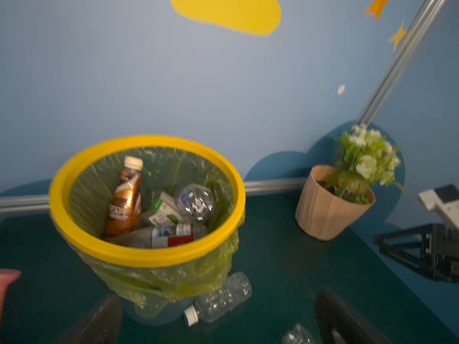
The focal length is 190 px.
Would panning the wrist camera slightly right bring the brown bottle at [125, 203] nearer the image centre?

No

If the robot was trying to centre the brown bottle at [125, 203], did its aim overshoot to the right?

Yes

